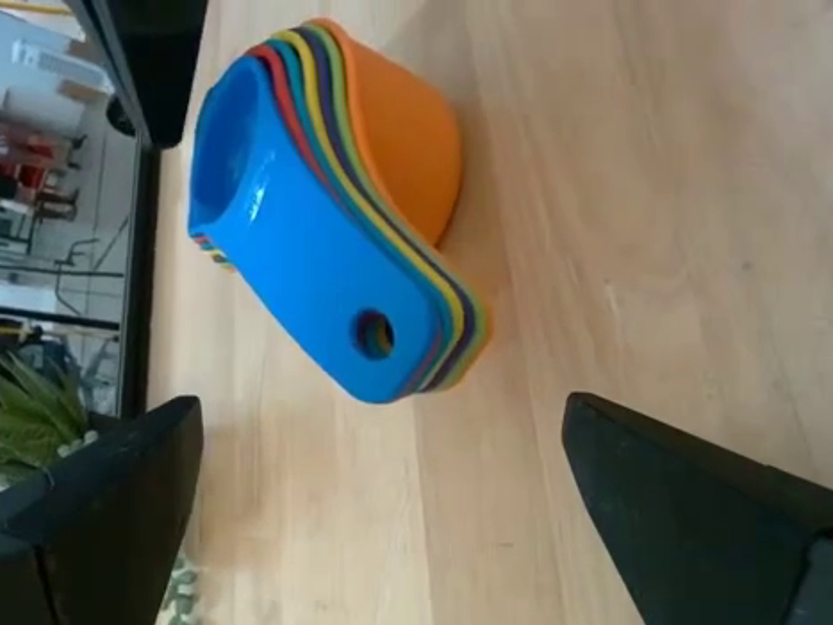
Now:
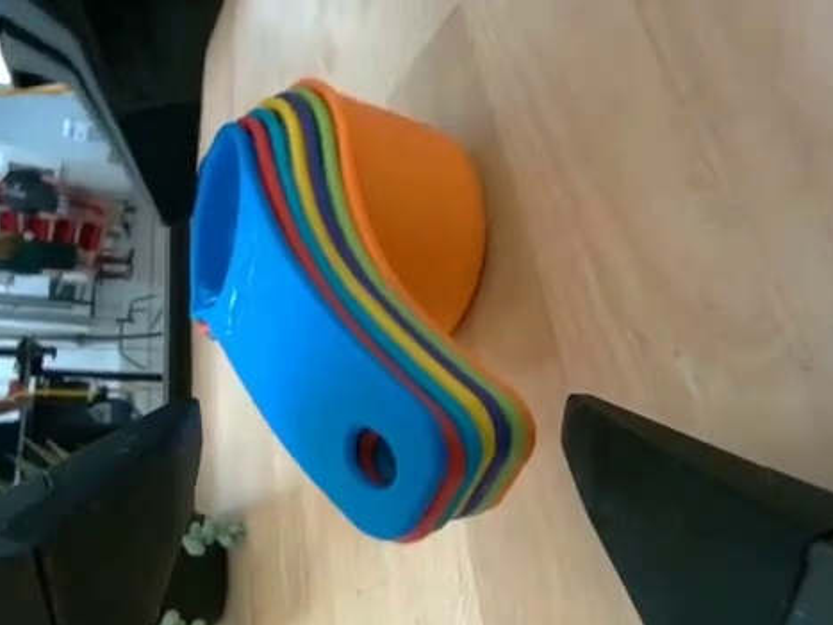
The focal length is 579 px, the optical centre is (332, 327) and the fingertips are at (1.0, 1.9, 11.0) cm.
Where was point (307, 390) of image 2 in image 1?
[318, 284]
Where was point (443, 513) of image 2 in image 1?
[416, 383]
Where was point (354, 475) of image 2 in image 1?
[355, 351]
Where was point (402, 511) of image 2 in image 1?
[394, 380]
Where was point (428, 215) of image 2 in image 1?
[417, 156]
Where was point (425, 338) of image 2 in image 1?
[415, 245]
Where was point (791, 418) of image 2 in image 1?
[687, 334]
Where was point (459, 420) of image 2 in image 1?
[440, 306]
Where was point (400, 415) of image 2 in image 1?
[401, 298]
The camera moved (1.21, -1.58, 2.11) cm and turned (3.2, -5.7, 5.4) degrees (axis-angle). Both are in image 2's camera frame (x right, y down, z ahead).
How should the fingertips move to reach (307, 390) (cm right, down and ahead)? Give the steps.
Same point in image 1: (318, 284)
Lens distortion: small
With the camera's turn undone = (318, 284) rotated by (-3.2, 5.7, -5.4) degrees = (373, 315)
Disparity in y = 315 - 390 = -75 px
Pixels from centre = 315 - 327 = -12 px
Depth = (focal length × move down - pixels from centre × move ahead) / disparity = (579 × (-1.58) - (-12) × 2.11) / (-75) = (-914.82 - (-25.32)) / (-75) = -889.5 / (-75) = 11.9 cm
Right of the camera = (x - centre x) × depth / focal length = (307 - 332) × 11.9 / 579 = -0.5 cm
Down from the camera = (y - centre y) × depth / focal length = (390 - 327) × 11.9 / 579 = 1.3 cm
Offset = (right, down, depth) - fingertips = (-0.5, 1.3, 11.9) - (1.0, 1.9, 11.0) = (-1.5, -0.6, 0.9) cm
Between the fingers? maybe
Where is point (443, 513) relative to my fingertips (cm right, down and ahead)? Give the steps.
Same point in image 1: (416, 383)
Lens distortion: small
With the camera's turn undone = (416, 383) rotated by (-3.2, 5.7, -5.4) degrees = (483, 406)
Disparity in y = 406 - 513 = -107 px
Pixels from centre = 406 - 327 = 79 px
Depth = (focal length × move down - pixels from centre × move ahead) / disparity = (579 × (-1.58) - 79 × 2.11) / (-107) = (-914.82 - 166.69) / (-107) = -1081.51 / (-107) = 10.1 cm
Right of the camera = (x - centre x) × depth / focal length = (443 - 332) × 10.1 / 579 = 1.9 cm
Down from the camera = (y - centre y) × depth / focal length = (513 - 327) × 10.1 / 579 = 3.2 cm
Offset = (right, down, depth) - fingertips = (1.9, 3.2, 10.1) - (1.0, 1.9, 11.0) = (0.9, 1.3, -0.9) cm
Between the fingers? yes
